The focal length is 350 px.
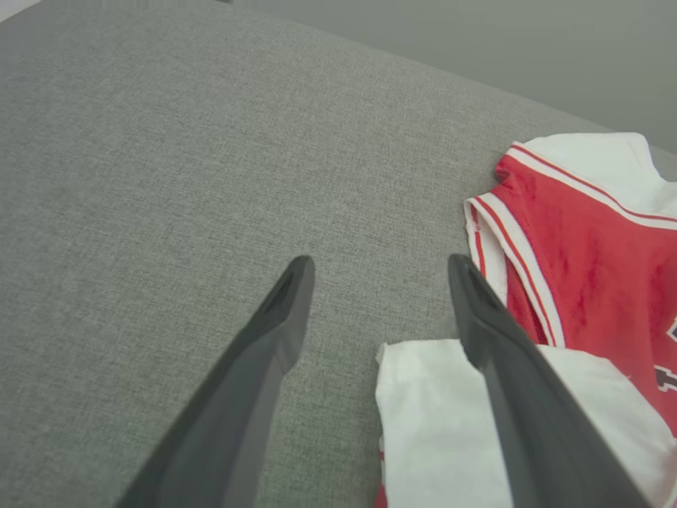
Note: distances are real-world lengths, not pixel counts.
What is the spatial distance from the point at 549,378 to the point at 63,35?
1.218ft

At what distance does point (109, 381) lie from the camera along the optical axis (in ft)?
0.505

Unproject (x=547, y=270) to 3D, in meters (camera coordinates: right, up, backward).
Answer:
(0.126, -0.010, -0.196)

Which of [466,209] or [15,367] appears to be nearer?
[15,367]

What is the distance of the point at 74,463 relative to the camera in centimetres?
14.1

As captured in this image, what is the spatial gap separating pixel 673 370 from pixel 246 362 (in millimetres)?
238

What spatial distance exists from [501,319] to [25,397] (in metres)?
0.187

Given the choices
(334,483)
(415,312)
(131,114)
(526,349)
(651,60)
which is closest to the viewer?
(526,349)

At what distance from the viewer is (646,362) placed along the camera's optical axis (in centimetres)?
17.1

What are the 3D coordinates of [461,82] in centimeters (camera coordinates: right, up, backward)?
(11.2, 15.6, -29.6)

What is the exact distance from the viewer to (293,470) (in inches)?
5.77

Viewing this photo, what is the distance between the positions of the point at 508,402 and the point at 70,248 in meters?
0.204

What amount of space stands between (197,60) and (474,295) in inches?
10.65

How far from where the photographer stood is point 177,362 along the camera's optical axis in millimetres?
160

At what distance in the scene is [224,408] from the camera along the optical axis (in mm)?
64

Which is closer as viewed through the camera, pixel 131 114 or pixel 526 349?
pixel 526 349

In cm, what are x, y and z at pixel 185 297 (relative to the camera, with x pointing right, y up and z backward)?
(-7.4, -2.1, -17.2)

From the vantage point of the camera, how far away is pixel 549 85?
488 mm

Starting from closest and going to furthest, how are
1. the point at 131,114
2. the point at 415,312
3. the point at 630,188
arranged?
1. the point at 415,312
2. the point at 131,114
3. the point at 630,188

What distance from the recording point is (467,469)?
14.3cm

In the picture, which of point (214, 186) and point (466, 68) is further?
point (466, 68)

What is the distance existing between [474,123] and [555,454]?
0.264m

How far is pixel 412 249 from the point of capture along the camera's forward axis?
198mm
